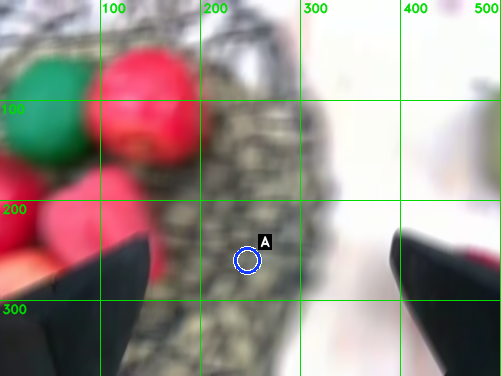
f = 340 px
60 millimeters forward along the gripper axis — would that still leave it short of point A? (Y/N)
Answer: Y
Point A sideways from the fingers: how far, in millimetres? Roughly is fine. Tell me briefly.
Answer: For point A: 5 millimeters left.
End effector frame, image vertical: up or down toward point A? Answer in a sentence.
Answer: Move down in the image.
